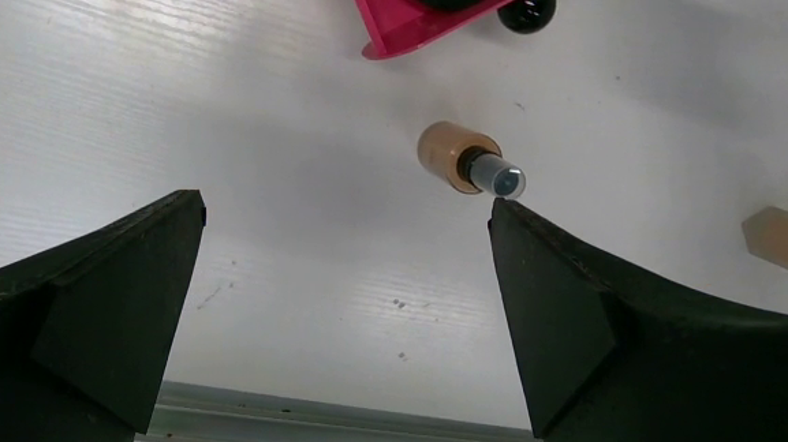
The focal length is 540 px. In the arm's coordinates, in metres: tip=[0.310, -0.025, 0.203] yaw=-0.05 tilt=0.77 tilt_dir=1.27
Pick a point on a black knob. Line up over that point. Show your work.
Black knob: at (530, 12)
Going straight down, the gripper lands at: (284, 129)
Error right in the image ~ 0.119 m
Error up in the image ~ 0.067 m
Image right, in the arm's axes = (cos(yaw), sin(yaw)) = (cos(-0.05), sin(-0.05)) = (0.999, -0.050)
Image up, in the arm's axes = (-sin(yaw), cos(yaw)) = (0.050, 0.999)
Move = error right * image right + error up * image up = 0.119 * (0.999, -0.050) + 0.067 * (0.050, 0.999) = (0.122, 0.061) m
Goal = tip + move = (0.310, -0.025) + (0.122, 0.061) = (0.432, 0.036) m
Length of the move = sqrt(0.122**2 + 0.061**2) = 0.136 m
Lined up before moving (within 0.02 m)? 0.136 >= 0.02, so no
